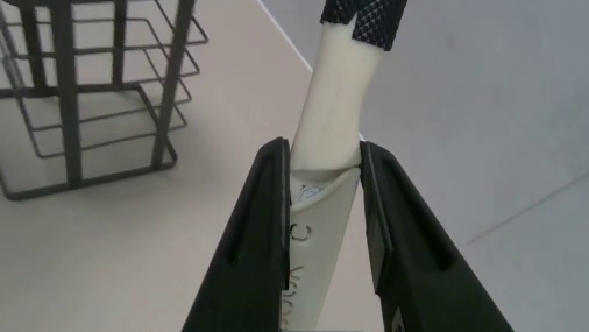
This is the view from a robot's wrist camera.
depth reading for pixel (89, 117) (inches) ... 16
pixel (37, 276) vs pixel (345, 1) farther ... pixel (37, 276)
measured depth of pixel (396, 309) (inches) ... 3
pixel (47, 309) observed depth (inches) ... 12
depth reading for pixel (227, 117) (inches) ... 21
